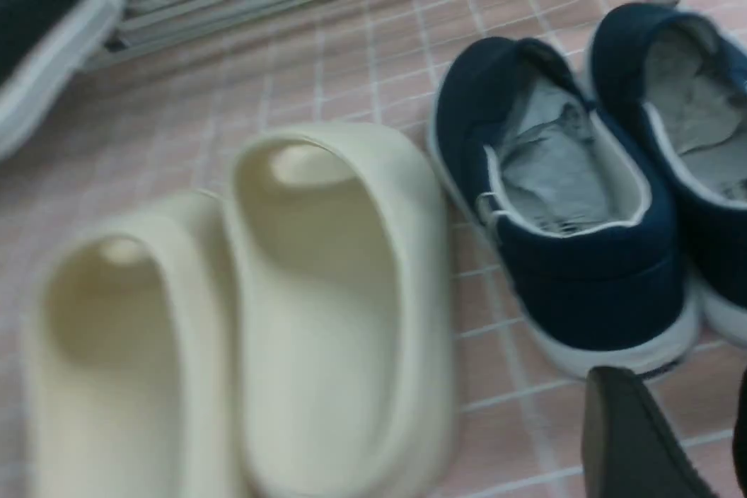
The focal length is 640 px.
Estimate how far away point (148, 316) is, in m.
0.351
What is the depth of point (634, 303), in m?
0.234
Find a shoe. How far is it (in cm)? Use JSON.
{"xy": [542, 168], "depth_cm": 32.2}
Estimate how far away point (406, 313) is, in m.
0.273
